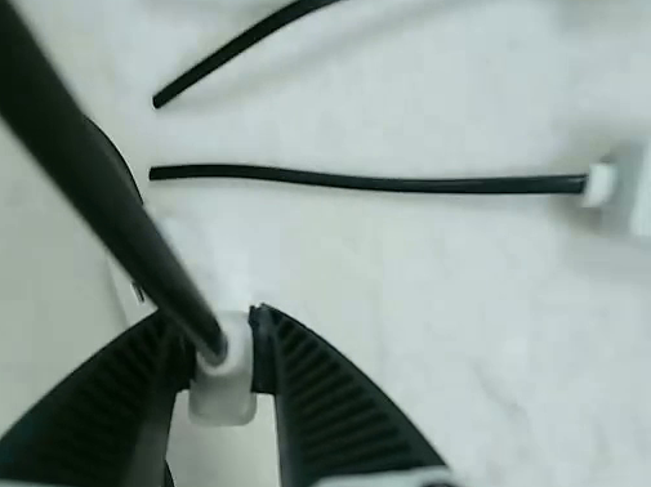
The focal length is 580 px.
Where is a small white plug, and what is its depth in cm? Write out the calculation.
Location: (618, 187)
Edge pixels: (616, 150), (616, 229)
Apparent size = 229 - 150 = 79 px
Physical size ~ 2.3 cm
Depth = focal length * physical size / apparent size = 580 * 2.3 / 79 = 16.9 cm
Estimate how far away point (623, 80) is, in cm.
16.3
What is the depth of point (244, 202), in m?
0.192
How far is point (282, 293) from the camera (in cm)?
19.2
